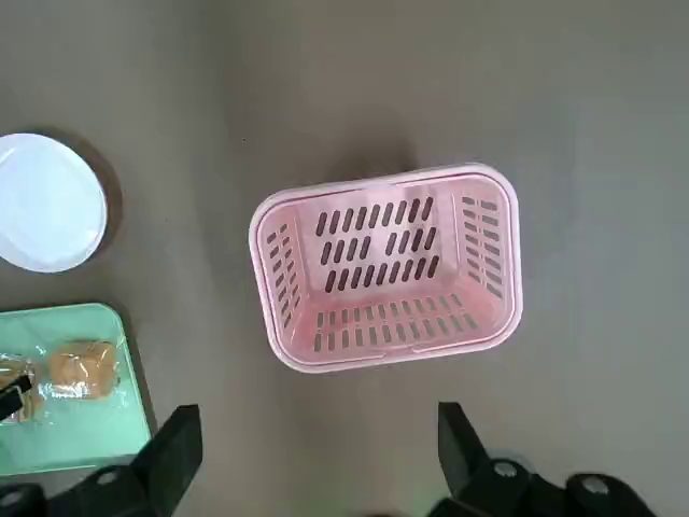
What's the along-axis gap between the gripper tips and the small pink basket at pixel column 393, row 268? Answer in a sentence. Along where the gripper points, the separation between its tips and the small pink basket at pixel column 393, row 268 is 435 mm.
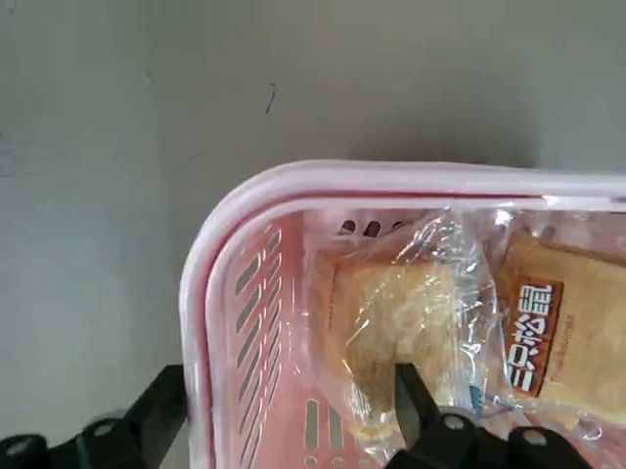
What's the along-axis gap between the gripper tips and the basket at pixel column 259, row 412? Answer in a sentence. Along where the gripper points, the separation between its tips and the basket at pixel column 259, row 412 is 55 mm.
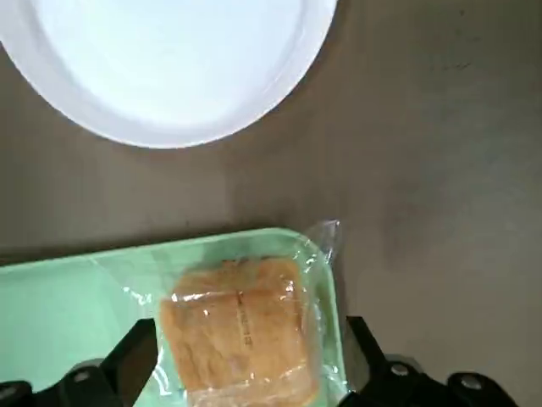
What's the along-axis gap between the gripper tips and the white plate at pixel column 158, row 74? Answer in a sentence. Along where the gripper points, the separation between its tips and the white plate at pixel column 158, row 74 is 49 mm.
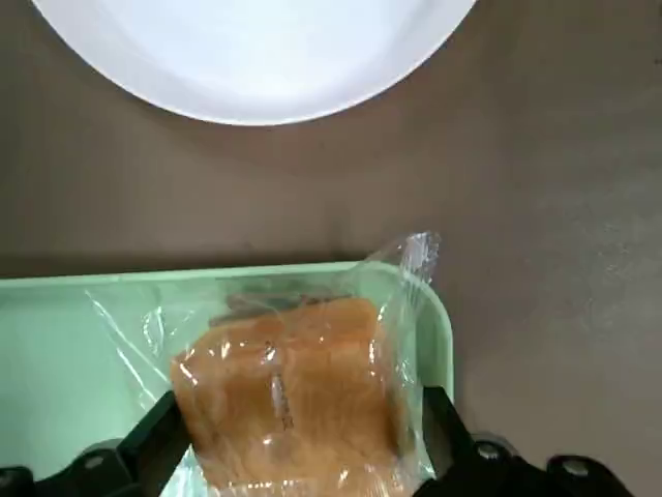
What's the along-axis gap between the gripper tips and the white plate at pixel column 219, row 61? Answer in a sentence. Along where the gripper points, the separation between its tips and the white plate at pixel column 219, row 61 is 19 mm.
